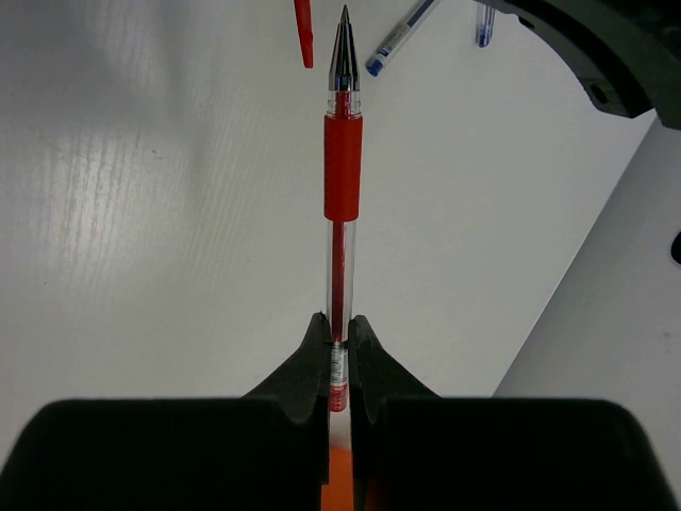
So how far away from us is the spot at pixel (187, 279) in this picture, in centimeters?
27.7 cm.
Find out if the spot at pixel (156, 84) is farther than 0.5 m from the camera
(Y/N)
N.
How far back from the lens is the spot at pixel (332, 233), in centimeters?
12.4 cm.
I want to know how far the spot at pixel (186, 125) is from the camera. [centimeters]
23.0 cm.
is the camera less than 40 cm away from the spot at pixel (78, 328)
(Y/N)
Y.
